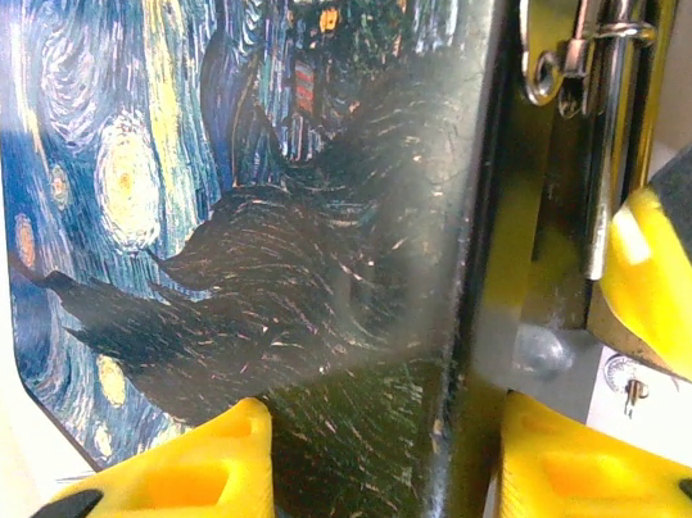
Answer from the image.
Prompt: tcp to the Starry Night painted box near [243, 119] along the approach axis, how far
In mm, please. Digits only.
Response: 11

Prompt: Should you shift left or right to be lined up with the Starry Night painted box near [243, 119]?
Response: left

Prompt: The Starry Night painted box near [243, 119]: does the gripper go up or down in its camera picture to point straight at it?
Response: up

